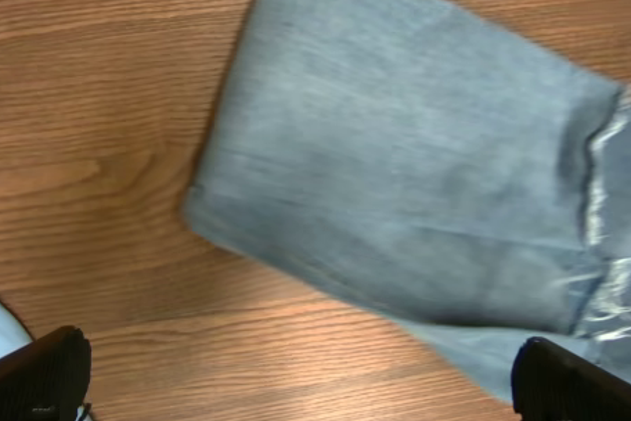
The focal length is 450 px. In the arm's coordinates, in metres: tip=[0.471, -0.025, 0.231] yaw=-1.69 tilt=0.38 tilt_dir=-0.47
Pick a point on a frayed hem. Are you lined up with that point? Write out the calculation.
Frayed hem: pixel (595, 222)
Where the gripper would land: (259, 208)
Offset right in the picture ≈ 0.276 m
Offset up in the picture ≈ -0.014 m
Picture right, in the arm's axes = (cos(yaw), sin(yaw)) = (cos(-1.69), sin(-1.69)) = (-0.119, -0.993)
Picture up, in the arm's axes = (-sin(yaw), cos(yaw)) = (0.993, -0.119)
Move = offset right × picture right + offset up × picture up = 0.276 × (-0.119, -0.993) + (-0.014) × (0.993, -0.119) = (-0.047, -0.272) m
Target = tip + move = (0.471, -0.025) + (-0.047, -0.272) = (0.424, -0.297) m
Length of the move = √((-0.047)² + (-0.272)²) = 0.276 m
Lined up (within 0.02 m)? 0.276 ≥ 0.02, so no
